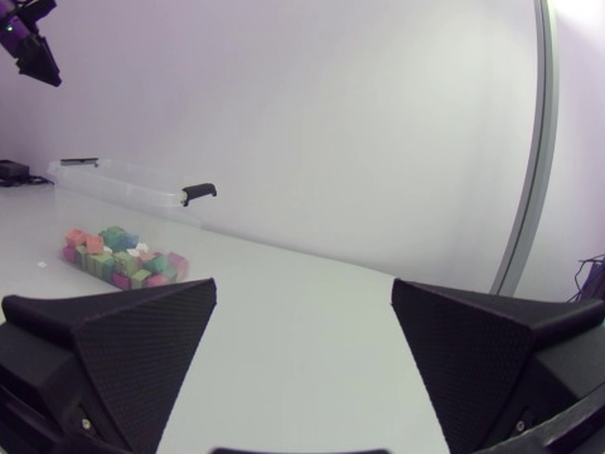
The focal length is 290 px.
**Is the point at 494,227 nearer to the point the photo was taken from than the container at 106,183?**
nope

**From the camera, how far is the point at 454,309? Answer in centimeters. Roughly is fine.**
Its depth is about 7 centimeters.

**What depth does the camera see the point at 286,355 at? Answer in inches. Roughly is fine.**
14 inches from the camera.

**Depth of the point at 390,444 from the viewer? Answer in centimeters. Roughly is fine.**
It's about 23 centimeters away.

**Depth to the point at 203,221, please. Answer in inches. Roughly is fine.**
Around 32 inches.

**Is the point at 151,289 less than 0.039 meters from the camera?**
nope

